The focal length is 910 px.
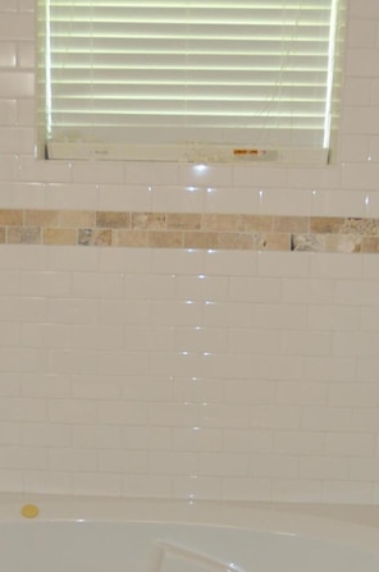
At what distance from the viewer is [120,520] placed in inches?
104

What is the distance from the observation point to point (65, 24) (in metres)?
2.74

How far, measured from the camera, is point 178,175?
2.69 meters

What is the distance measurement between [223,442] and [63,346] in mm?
572

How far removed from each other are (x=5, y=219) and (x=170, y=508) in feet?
3.26

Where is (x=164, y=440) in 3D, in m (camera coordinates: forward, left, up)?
(2.79, 0.08, -0.48)

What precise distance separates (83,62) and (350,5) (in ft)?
2.55

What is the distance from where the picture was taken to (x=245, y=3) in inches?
108

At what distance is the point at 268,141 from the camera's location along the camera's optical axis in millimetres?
2759

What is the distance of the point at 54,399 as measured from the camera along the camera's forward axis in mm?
2780

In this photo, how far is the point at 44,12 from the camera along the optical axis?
2.72 meters

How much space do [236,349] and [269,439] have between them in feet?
0.98

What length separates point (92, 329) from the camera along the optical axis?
9.03ft

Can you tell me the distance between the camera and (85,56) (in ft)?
9.03

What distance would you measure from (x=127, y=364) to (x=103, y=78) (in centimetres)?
85

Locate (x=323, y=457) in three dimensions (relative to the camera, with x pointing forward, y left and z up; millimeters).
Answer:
(2787, -411, -528)

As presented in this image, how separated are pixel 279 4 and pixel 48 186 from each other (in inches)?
33.5

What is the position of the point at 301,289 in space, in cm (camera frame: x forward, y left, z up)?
(273, -33, -1)
